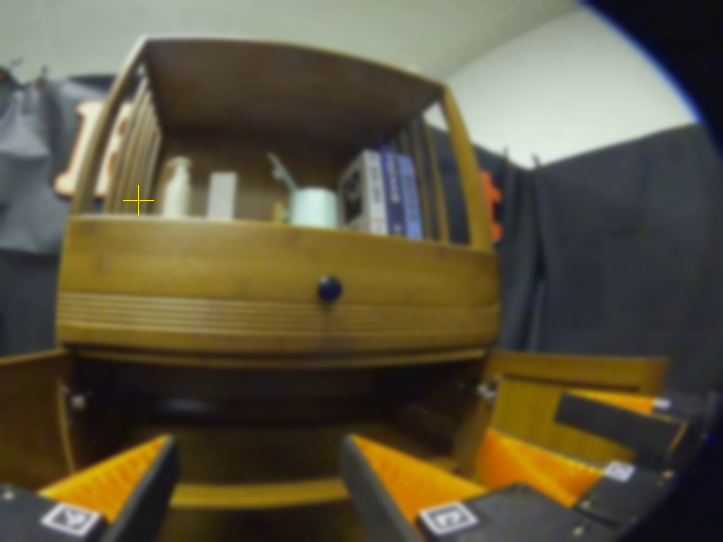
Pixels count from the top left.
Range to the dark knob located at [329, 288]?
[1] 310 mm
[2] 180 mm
1
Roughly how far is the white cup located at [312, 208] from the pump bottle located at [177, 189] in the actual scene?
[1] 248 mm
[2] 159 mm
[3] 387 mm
1
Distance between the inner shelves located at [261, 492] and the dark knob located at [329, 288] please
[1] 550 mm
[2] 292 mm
2
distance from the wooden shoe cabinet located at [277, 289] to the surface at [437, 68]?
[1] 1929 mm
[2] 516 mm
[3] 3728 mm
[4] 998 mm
1
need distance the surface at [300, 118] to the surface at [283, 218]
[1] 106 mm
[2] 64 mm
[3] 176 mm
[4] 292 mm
4
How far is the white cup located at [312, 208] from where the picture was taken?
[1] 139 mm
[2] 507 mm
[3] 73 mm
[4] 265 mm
2
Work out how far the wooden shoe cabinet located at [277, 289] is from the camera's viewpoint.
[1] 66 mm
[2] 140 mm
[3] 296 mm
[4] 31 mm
3
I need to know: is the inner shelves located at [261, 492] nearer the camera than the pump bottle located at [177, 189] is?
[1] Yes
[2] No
1
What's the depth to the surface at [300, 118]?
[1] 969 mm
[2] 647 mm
2
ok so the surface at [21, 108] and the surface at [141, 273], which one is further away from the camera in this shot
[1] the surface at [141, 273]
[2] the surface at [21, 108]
2
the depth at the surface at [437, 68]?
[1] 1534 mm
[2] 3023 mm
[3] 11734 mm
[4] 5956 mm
1
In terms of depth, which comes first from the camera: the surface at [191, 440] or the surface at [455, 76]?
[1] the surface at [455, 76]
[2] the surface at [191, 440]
2
